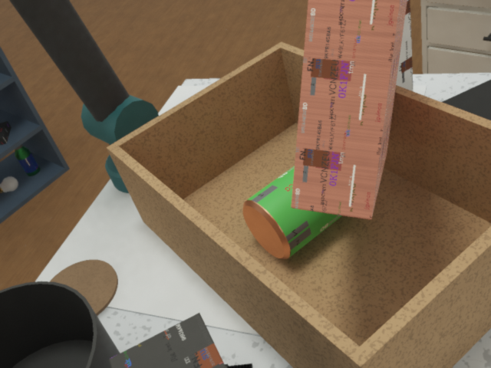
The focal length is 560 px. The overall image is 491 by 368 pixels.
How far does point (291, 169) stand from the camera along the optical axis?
59.5 centimetres

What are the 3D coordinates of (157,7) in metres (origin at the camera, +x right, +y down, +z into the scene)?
(-0.444, -0.893, 2.823)

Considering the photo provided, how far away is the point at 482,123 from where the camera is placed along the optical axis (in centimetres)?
50.7

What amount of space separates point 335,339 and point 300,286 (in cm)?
18.6

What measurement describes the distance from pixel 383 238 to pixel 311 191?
211 mm

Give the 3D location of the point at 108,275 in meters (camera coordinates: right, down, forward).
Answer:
(-0.156, 0.104, 0.636)

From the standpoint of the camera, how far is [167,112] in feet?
2.117

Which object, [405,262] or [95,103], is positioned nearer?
[405,262]

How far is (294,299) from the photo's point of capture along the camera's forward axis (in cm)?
41.1

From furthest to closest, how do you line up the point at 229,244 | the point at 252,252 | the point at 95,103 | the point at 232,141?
1. the point at 232,141
2. the point at 95,103
3. the point at 252,252
4. the point at 229,244

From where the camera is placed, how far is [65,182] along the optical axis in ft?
6.134

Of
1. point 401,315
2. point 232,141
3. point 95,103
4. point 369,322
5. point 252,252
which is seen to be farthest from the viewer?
point 232,141

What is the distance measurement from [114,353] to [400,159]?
0.366 meters

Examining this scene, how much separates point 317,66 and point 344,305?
0.255 meters

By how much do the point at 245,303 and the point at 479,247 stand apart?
210 millimetres

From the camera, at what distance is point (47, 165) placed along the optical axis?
6.368ft

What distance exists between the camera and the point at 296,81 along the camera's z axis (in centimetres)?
71.3

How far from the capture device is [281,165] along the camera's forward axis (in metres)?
0.713

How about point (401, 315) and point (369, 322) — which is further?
point (369, 322)

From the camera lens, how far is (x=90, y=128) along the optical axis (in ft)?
2.324

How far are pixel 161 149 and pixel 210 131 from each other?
0.069 metres

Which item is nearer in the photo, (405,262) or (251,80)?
(405,262)

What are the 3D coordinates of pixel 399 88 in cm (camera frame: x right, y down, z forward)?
(15.9, -9.9, 57.7)
